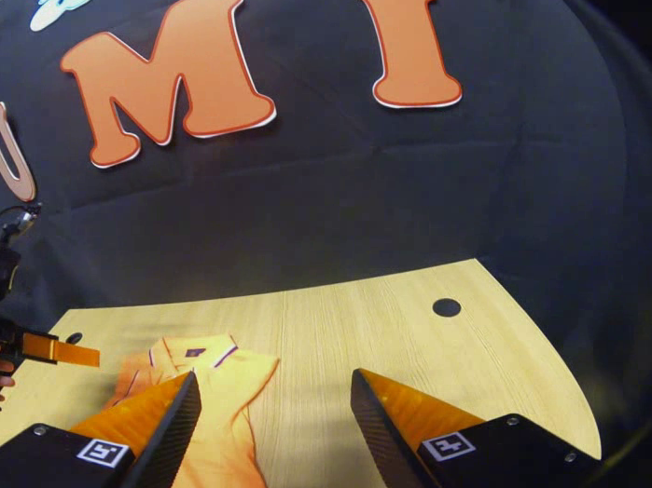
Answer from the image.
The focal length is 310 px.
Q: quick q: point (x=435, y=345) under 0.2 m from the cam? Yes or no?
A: No
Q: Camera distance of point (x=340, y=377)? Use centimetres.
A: 41.1 cm
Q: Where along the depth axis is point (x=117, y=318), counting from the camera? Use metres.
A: 0.599 m
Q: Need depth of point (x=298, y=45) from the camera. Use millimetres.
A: 352 mm
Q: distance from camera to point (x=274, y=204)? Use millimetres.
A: 517 mm
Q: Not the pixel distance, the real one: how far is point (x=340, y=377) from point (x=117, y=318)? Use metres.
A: 0.572 m
